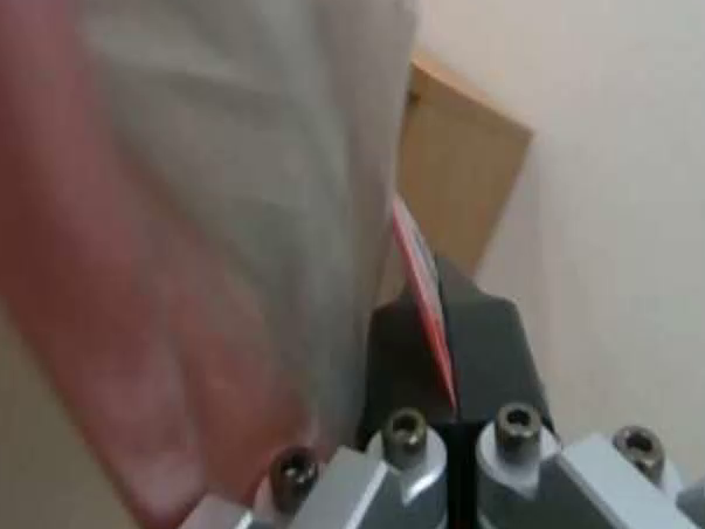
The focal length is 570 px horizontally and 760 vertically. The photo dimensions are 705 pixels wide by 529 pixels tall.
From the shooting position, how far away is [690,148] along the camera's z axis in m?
0.569

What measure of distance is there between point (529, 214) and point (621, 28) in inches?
7.21

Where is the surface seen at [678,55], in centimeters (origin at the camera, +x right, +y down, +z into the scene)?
(34.4, -16.5, 57.0)

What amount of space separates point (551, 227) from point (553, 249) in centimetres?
1.9

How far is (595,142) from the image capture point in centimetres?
61.5

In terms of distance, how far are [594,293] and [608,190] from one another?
0.088 m

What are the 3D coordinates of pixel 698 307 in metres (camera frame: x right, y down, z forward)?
(0.363, 0.034, 0.573)

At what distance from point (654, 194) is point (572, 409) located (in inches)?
7.89

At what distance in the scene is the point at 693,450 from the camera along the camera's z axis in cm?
58.1

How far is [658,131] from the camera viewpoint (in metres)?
0.583

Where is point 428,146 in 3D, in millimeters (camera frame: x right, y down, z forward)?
(62, -71, 457)

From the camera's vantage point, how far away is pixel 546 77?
63.8 cm

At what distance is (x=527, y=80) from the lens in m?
0.649

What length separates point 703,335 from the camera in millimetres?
572

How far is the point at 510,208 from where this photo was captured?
0.666m

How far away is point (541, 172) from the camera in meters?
0.646

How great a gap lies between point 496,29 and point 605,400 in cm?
34.6

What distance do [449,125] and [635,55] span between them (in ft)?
0.877
